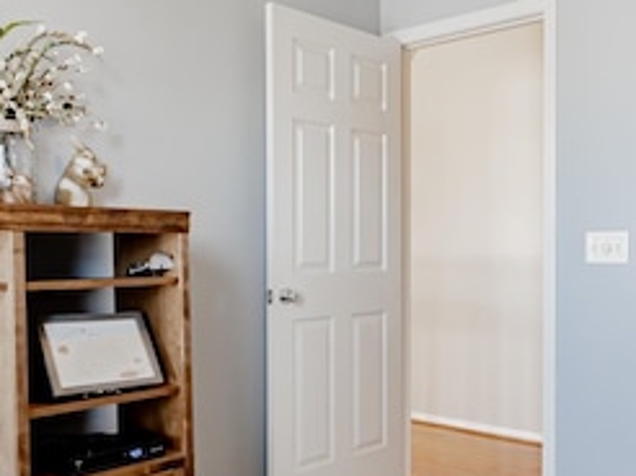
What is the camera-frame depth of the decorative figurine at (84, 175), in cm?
236.9
